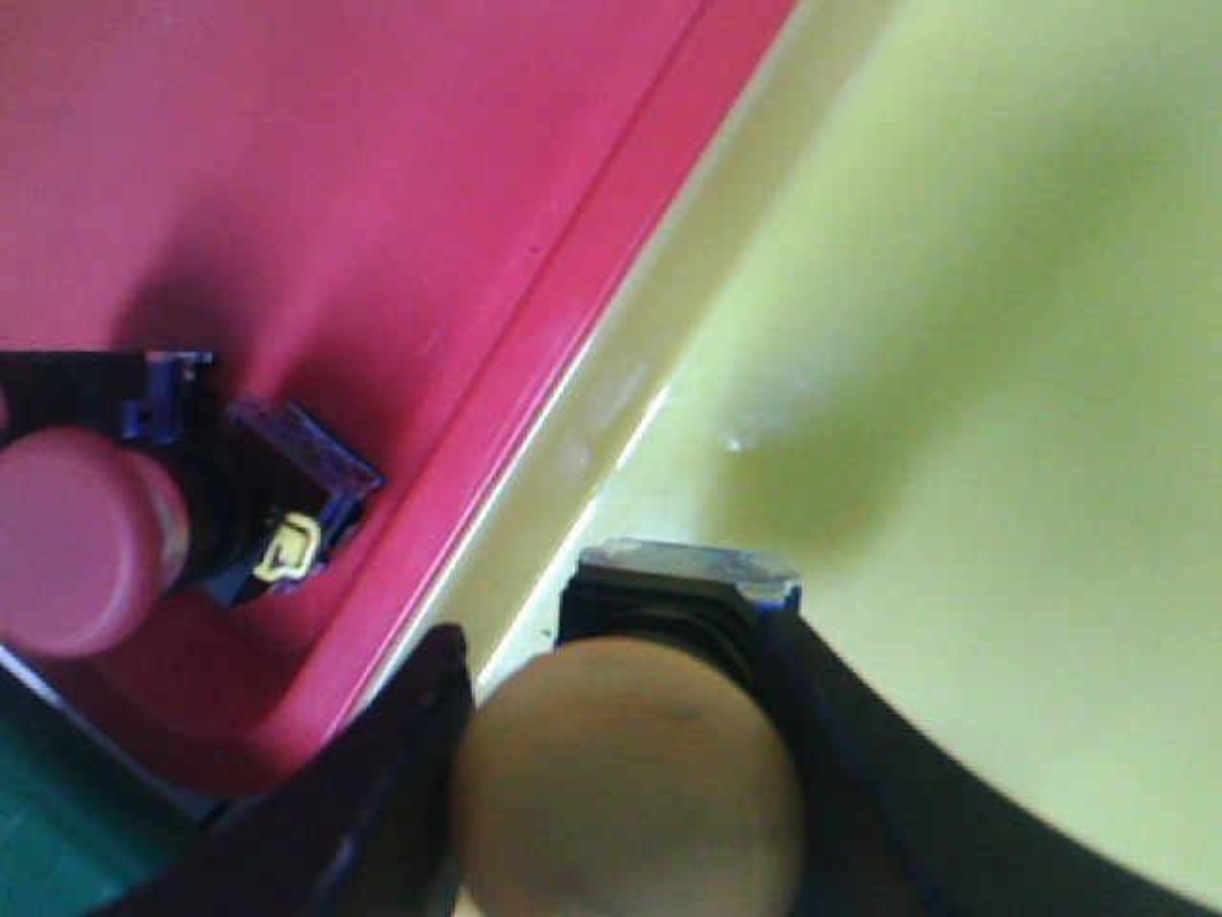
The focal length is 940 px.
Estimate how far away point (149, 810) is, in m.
0.18
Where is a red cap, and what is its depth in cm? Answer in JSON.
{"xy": [96, 530], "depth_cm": 15.8}
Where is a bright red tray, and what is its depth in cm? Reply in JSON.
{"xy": [388, 205], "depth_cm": 22.3}
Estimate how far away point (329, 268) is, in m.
0.23
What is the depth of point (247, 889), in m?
0.06
